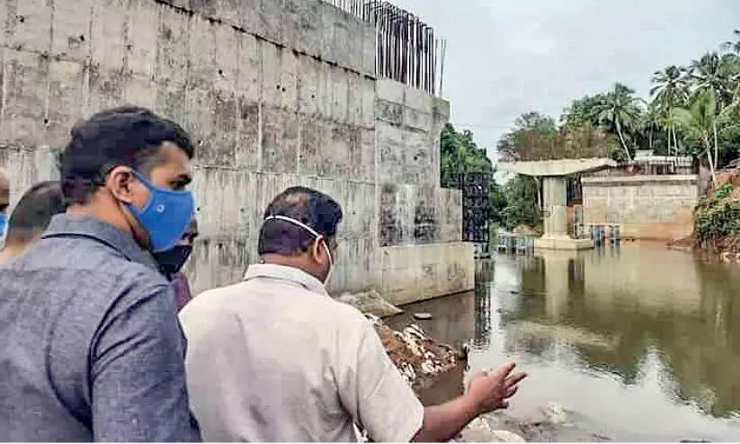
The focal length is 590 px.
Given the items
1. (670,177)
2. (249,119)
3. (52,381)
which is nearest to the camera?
(52,381)

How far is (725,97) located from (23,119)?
44.8 m

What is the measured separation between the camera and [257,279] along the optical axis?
5.66ft

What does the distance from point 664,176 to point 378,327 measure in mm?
31758

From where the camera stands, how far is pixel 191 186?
23.3ft

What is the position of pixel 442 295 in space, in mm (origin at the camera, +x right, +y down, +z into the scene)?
(1566, 1576, 12727)

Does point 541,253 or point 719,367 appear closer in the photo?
point 719,367

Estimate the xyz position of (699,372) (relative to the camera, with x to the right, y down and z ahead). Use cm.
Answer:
(420, 192, 755)

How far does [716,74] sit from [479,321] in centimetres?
3930

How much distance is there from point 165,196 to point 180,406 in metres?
0.49

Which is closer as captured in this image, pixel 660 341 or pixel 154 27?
pixel 154 27

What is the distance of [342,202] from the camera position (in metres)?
9.61

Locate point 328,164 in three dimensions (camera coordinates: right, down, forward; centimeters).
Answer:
(-66, -92, 943)

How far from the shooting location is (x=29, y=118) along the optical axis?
5.80 m

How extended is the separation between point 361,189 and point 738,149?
33.4m

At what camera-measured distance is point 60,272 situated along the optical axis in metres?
1.11

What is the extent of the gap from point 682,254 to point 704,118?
10.5m

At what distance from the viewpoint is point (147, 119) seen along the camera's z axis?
51.8 inches

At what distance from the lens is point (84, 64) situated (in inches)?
244

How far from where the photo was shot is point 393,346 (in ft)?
23.7

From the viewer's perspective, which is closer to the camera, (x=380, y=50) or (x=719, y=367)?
(x=719, y=367)

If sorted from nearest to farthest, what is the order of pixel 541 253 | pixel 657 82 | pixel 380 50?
pixel 380 50 < pixel 541 253 < pixel 657 82

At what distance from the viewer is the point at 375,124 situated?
10859 mm
